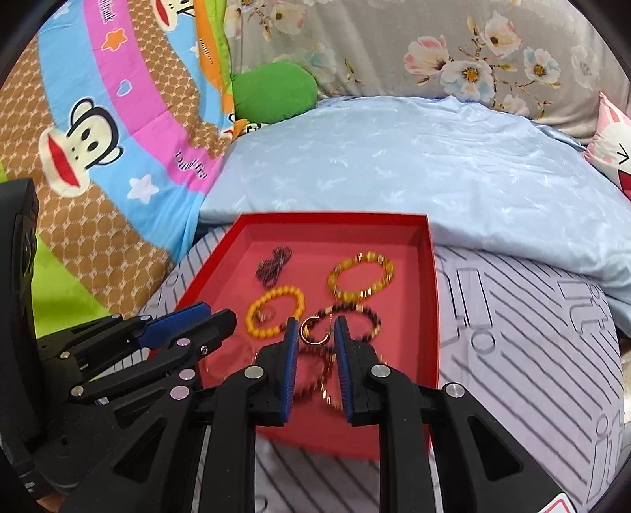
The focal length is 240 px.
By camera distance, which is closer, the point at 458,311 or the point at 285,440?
the point at 285,440

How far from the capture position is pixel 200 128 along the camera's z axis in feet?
1.703

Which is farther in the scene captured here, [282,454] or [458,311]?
[458,311]

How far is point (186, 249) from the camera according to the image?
1.257 feet

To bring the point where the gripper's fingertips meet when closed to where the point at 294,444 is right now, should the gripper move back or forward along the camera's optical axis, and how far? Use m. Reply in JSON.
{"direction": "forward", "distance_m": 0.027}

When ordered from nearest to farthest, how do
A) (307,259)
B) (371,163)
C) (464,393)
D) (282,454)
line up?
(464,393) < (282,454) < (307,259) < (371,163)

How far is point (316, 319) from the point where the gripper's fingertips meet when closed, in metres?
0.109

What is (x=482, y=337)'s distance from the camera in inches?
7.34

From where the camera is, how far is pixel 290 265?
0.989ft

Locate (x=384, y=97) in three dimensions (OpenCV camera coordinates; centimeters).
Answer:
(26.0, -64.2, 74.9)

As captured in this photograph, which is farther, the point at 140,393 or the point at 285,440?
the point at 285,440

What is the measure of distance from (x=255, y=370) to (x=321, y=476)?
0.139 m

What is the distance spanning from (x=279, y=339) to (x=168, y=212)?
0.331 metres

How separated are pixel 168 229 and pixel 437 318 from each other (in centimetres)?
42.2

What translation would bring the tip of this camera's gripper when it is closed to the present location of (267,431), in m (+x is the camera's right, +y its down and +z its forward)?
(-0.042, 0.101, 0.037)

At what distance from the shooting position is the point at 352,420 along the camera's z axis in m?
0.065

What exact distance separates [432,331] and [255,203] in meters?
0.292

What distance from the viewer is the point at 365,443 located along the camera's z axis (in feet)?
0.487

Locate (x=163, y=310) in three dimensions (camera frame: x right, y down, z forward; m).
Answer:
(-0.208, 0.062, 0.282)

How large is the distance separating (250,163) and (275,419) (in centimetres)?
51.2

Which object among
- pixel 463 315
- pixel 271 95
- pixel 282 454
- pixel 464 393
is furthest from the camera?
pixel 271 95

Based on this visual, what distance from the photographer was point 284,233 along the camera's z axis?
324mm

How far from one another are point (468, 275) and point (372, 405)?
23.3cm

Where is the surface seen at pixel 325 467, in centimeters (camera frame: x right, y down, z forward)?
(0.7, 15.4, 14.0)

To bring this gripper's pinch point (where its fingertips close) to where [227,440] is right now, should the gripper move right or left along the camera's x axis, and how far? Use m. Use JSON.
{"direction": "left", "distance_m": 0.024}

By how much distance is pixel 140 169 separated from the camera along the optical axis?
1.161ft

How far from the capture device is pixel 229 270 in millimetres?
303
